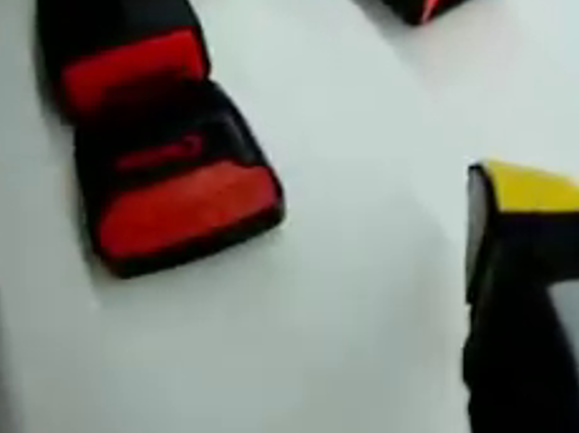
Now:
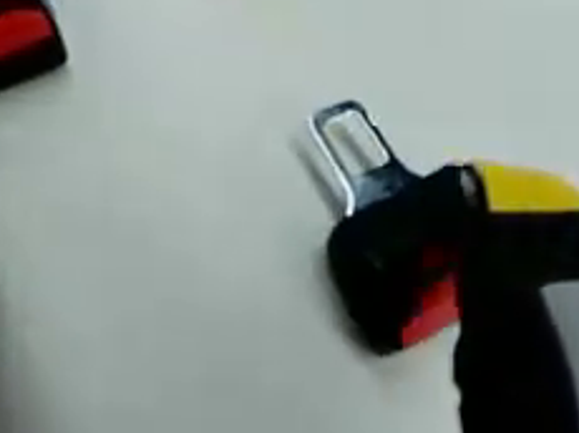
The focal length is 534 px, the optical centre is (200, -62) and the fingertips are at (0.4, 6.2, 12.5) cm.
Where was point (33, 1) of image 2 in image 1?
[236, 138]
